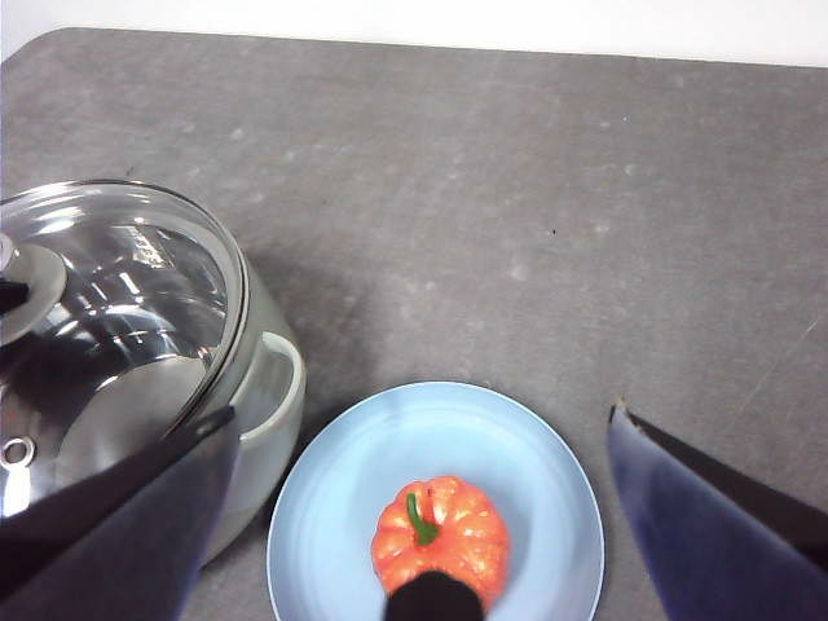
| claw alignment to the plate at (337, 518) | left 0.057m, down 0.194m |
| the plate at (337, 518) forward offset from the gripper tips along the gripper's pointing direction | 0.192m |
